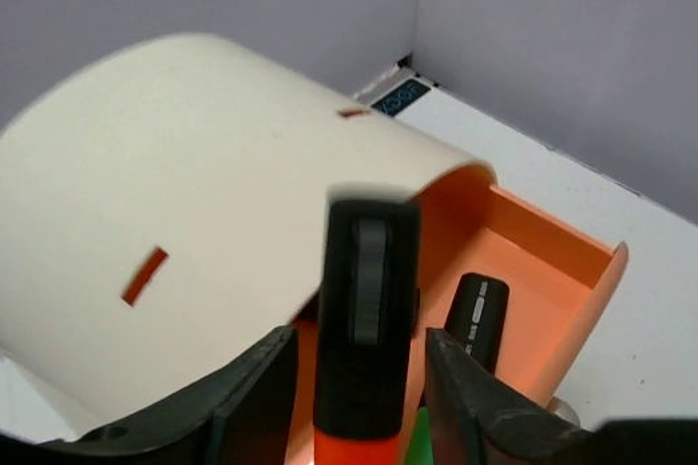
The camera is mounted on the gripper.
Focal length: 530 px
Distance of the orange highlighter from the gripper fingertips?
0.9 cm.
